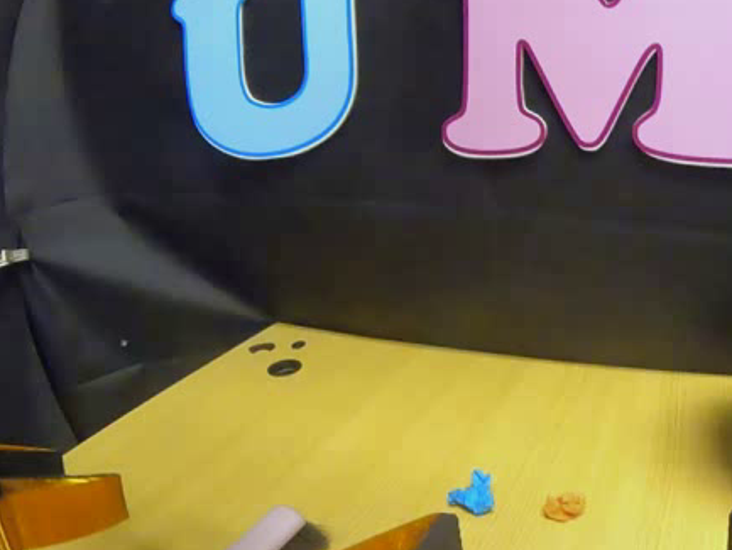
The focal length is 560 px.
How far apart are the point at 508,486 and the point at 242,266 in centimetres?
60.3

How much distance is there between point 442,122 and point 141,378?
72.5cm

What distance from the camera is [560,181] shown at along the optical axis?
1.895 feet

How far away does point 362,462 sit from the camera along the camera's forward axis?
1.873 ft

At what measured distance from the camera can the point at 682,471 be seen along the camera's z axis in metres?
0.440

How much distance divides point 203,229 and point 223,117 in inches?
9.25

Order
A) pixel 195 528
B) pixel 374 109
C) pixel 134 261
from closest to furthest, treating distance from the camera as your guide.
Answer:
pixel 195 528 → pixel 374 109 → pixel 134 261

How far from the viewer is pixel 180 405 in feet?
2.496

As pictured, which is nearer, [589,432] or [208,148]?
[589,432]

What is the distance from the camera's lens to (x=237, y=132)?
77.2cm

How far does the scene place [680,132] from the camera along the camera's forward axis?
1.566 ft

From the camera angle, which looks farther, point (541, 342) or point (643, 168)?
point (541, 342)

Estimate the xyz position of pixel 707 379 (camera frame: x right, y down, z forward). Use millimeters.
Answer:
(431, 159, 584)

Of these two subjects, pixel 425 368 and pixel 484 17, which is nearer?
pixel 484 17

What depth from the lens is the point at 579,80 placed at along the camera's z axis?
51.4cm

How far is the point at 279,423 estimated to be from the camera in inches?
26.59

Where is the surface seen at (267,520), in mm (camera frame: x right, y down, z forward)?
(-102, 224, 415)

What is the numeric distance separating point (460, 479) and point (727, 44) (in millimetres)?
579

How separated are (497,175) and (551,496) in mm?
407

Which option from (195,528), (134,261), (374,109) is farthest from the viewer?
(134,261)

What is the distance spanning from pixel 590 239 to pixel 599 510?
0.348m

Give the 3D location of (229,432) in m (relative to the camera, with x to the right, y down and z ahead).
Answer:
(-0.195, 0.221, 0.674)

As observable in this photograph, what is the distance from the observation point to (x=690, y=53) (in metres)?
0.436
